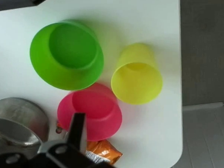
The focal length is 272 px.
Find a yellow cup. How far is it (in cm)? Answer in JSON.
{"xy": [137, 78], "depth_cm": 47.4}
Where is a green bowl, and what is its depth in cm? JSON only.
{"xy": [67, 55], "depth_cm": 47.8}
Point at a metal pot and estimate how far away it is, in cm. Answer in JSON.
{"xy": [28, 115], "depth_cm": 50.2}
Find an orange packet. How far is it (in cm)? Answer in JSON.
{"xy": [104, 151], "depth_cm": 53.9}
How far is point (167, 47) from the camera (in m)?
0.454
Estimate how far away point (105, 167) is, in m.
0.096
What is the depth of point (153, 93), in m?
0.409
